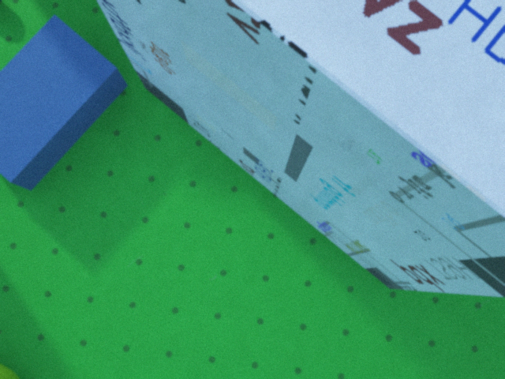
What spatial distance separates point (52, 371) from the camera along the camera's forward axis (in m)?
0.33

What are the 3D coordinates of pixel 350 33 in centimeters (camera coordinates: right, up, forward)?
(2.0, 3.2, 13.5)

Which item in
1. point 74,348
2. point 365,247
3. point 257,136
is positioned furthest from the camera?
point 74,348

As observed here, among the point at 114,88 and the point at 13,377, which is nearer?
the point at 13,377

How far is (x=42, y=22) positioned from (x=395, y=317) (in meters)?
0.24

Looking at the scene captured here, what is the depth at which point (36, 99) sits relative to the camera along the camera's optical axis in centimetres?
31.9

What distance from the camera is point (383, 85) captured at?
133 mm

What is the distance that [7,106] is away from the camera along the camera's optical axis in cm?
31.9

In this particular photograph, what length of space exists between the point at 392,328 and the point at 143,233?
0.449 ft

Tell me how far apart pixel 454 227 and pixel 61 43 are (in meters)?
0.23

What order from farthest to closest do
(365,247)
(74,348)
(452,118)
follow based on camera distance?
(74,348), (365,247), (452,118)

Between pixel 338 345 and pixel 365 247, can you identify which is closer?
pixel 365 247

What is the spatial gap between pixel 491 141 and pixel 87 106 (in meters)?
0.23

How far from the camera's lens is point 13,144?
31.6cm

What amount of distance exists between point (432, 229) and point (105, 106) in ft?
0.71

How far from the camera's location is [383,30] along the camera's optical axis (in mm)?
135

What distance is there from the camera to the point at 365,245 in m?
0.28

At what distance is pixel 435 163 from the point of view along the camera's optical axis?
133mm

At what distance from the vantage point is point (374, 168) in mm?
167

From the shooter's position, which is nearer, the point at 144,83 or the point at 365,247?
the point at 365,247

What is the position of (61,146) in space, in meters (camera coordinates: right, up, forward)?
(-0.097, 0.022, 0.335)

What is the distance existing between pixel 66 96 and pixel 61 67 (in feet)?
0.05

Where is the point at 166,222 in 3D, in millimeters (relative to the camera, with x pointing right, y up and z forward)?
(-45, -17, 341)
